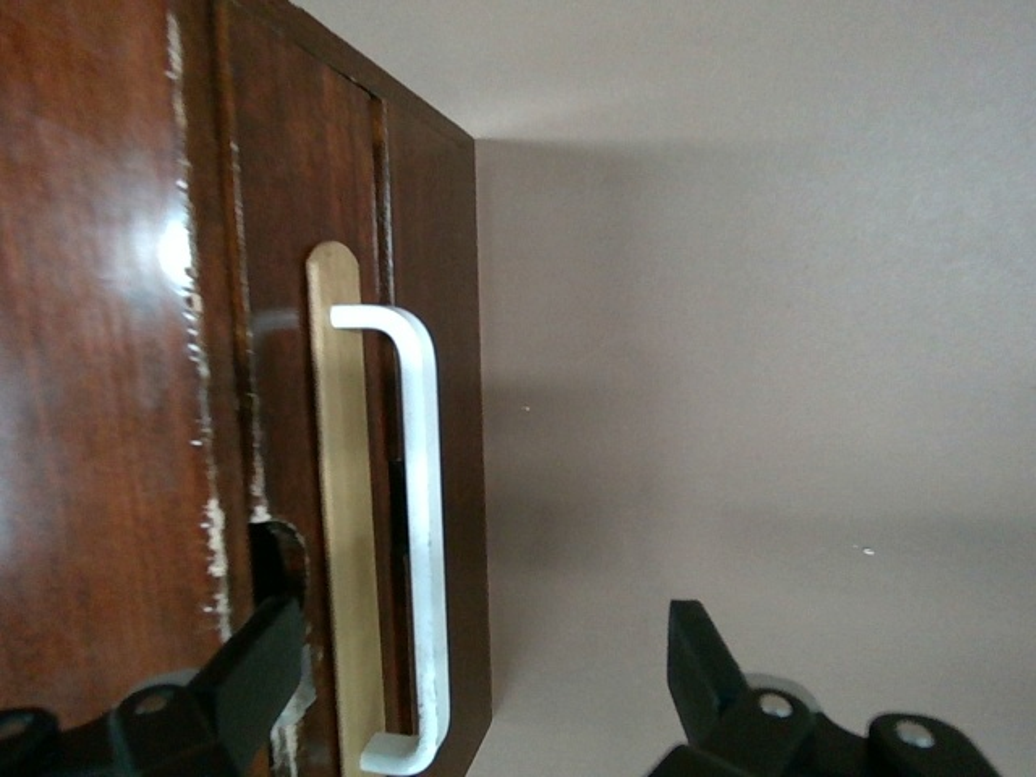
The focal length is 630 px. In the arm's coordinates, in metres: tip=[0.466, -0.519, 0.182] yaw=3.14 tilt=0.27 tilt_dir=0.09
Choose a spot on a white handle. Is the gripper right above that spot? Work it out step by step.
White handle: at (390, 753)
Going straight down, the gripper lands at: (597, 468)
Gap right in the picture: about -0.049 m
Gap up in the picture: about -0.068 m
Picture right, in the arm's axes = (cos(yaw), sin(yaw)) = (cos(3.14), sin(3.14)) = (-1.000, 0.002)
Picture up, in the arm's axes = (-sin(yaw), cos(yaw)) = (-0.002, -1.000)
Move = gap right * picture right + gap up * picture up = -0.049 * (-1.000, 0.002) + (-0.068) * (-0.002, -1.000) = (0.049, 0.068) m
Target = tip + move = (0.466, -0.519) + (0.049, 0.068) = (0.515, -0.451) m
Distance to move = sqrt(0.049^2 + 0.068^2) = 0.084 m
Lined up (within 0.02 m)? 0.084 >= 0.02, so no
